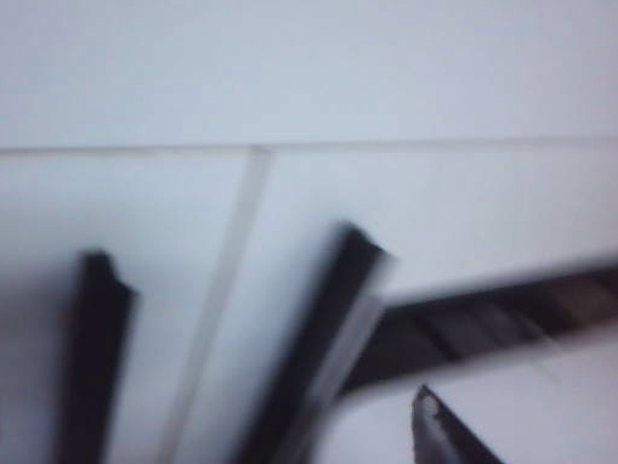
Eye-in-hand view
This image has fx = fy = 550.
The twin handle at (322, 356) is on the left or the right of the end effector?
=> Right.
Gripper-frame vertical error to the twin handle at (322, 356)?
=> 2.2 in down.
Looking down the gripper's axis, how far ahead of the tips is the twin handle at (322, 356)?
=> 2.4 in.
